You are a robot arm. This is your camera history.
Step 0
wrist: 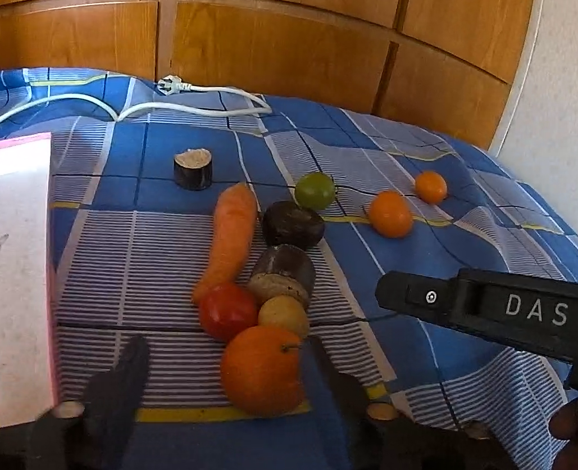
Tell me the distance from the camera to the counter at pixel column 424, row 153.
503 millimetres
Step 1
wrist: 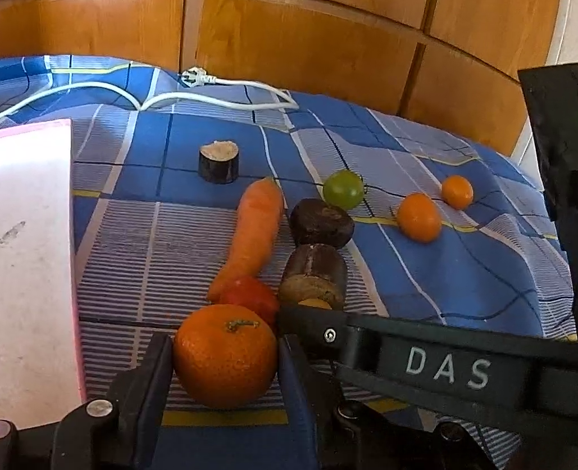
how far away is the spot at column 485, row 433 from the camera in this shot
142 millimetres
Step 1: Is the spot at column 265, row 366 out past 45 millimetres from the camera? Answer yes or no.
yes
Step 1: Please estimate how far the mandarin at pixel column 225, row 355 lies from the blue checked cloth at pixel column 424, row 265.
192 millimetres
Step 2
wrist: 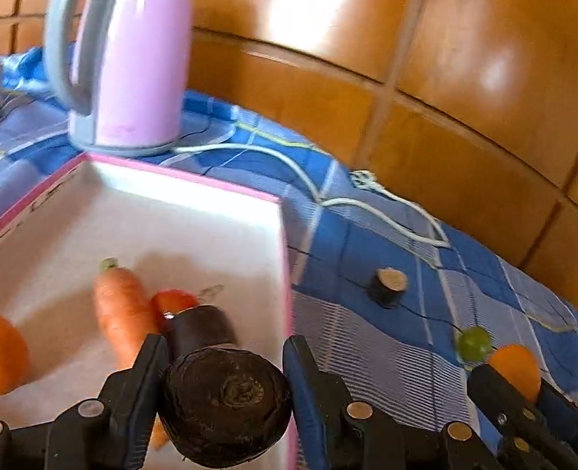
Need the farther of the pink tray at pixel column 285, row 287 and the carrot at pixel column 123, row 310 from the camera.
the pink tray
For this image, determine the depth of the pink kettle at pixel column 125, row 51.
289 millimetres
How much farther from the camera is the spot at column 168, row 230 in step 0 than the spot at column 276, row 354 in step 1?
110 millimetres
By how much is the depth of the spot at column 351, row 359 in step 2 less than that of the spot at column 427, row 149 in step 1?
256 millimetres
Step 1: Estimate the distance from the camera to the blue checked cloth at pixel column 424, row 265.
249 millimetres
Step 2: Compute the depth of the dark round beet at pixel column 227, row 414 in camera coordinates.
89 millimetres
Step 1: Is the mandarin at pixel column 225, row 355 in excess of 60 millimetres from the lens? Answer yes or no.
yes
